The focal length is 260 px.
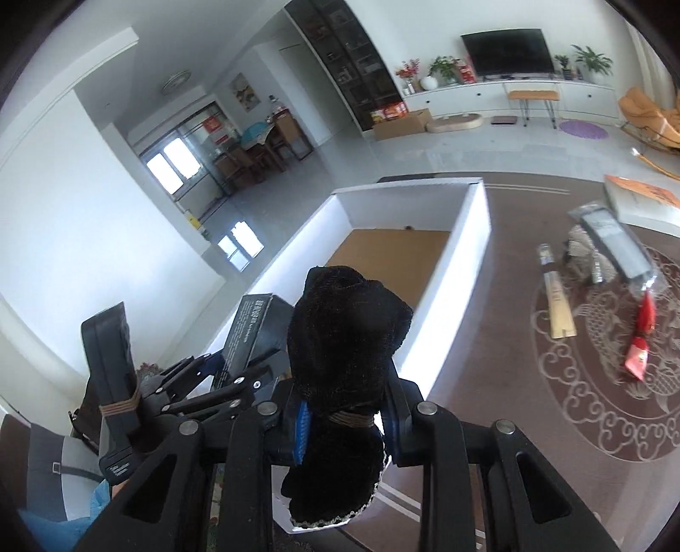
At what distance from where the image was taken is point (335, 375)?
0.088 meters

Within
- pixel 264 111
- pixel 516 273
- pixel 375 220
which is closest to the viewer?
pixel 516 273

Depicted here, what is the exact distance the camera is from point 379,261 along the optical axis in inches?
17.55

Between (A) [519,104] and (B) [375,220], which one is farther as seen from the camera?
(A) [519,104]

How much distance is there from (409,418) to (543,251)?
0.368 metres

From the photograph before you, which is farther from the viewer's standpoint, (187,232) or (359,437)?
(187,232)

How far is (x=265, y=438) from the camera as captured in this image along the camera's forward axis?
6.9 cm

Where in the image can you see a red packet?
[638, 357]

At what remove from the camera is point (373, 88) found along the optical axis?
2.491m

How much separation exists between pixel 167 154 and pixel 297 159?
272.5 centimetres

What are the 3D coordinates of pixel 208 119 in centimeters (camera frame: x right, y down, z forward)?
(-281.3, -356.8, 402.2)

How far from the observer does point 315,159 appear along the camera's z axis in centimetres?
359.2

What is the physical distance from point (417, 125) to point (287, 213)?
1680mm

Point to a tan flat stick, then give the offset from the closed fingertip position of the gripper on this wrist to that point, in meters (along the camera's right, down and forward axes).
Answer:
(559,306), offset (0.255, -0.019, 0.105)

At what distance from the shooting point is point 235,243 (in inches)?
108.54

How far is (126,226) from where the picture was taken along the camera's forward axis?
1315 millimetres

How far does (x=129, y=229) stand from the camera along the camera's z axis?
1348mm

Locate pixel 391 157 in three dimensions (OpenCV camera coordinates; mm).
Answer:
(452, -1288, 2262)

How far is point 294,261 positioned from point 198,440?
0.433 m

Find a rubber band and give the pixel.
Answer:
[352, 419]
